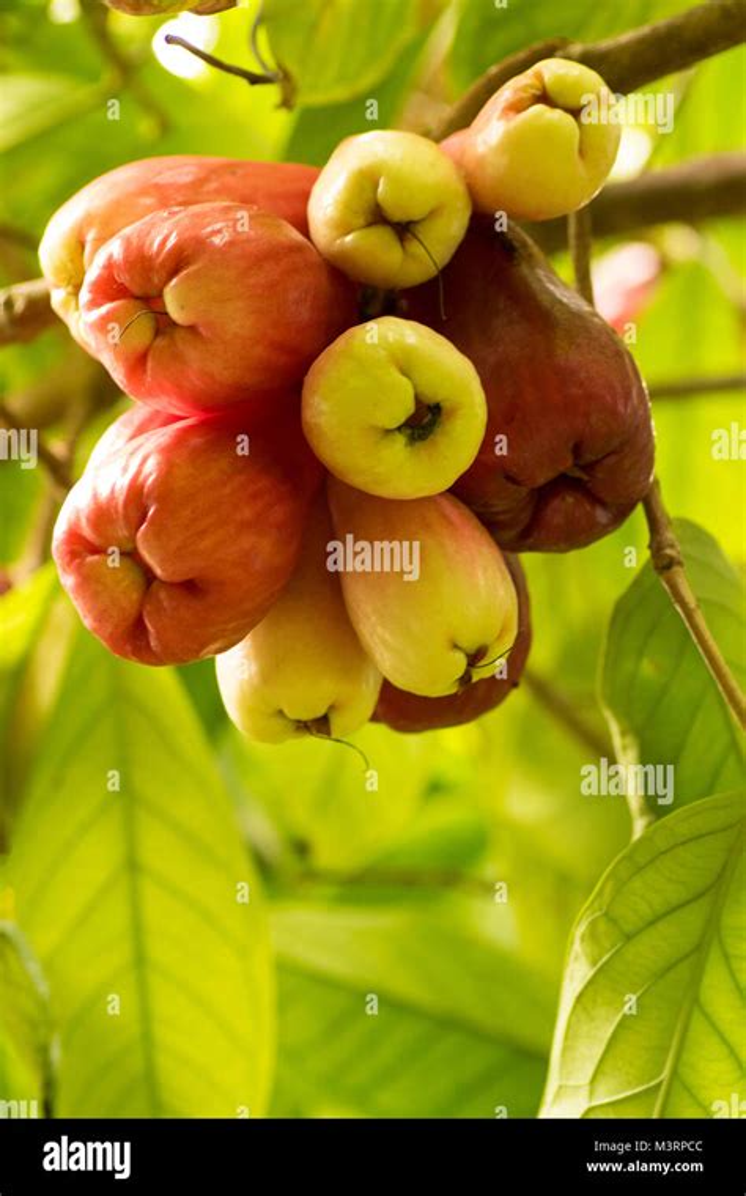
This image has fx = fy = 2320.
Estimate the camera's range to the cluster of fruit at (347, 414). Use meters. Roughly is fine.
=> Around 0.45 m.
what is distance between the red fruit at (542, 397) and the cluster of fruit at (347, 414)
Use meters. Roughly is fine.
=> Estimated: 0.05 m.
nearer the camera? the red fruit at (542, 397) or pixel (200, 896)
=> The red fruit at (542, 397), by the look of it.
Let me know the depth of pixel (317, 538). Use meters. Roughly is fine.
=> About 0.49 m.
